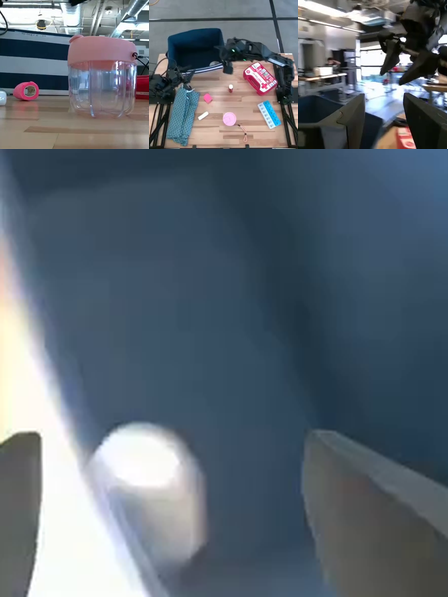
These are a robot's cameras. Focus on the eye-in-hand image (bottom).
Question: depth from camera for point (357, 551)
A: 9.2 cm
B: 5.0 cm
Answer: A

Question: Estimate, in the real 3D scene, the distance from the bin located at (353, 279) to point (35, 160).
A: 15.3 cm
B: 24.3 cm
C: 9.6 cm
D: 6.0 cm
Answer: B

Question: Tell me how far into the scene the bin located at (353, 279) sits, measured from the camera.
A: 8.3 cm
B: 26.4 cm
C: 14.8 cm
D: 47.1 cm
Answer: D

